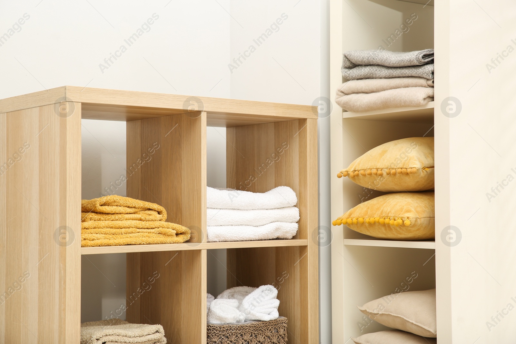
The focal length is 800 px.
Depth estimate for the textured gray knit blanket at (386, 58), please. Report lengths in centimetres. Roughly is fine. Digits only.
250
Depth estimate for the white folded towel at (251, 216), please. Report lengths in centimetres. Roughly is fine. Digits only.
259
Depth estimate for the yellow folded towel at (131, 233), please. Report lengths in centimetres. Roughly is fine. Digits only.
241
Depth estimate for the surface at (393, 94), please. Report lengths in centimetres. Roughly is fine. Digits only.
249
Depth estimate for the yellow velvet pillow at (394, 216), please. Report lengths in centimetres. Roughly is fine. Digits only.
243
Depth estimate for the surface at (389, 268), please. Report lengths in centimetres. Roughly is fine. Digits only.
280
